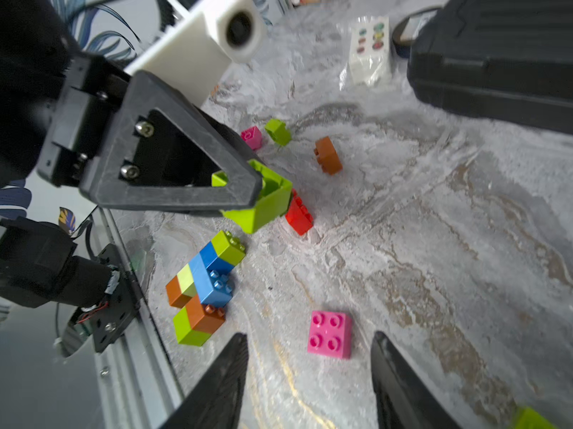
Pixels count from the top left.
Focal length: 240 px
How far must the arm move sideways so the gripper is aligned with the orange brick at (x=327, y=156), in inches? right by 0.8 inches
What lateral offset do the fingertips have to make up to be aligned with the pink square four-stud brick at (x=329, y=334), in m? right by 0.015 metres
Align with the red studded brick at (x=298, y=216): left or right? left
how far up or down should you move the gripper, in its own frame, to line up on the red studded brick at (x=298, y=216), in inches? down by 1.4 inches
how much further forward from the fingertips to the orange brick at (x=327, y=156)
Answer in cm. 22.4 centimetres
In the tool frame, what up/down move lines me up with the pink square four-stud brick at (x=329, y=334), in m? down by 0.089 metres
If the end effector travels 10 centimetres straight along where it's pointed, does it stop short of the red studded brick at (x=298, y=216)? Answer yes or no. yes
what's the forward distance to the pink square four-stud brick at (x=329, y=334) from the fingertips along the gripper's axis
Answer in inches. 2.9 inches
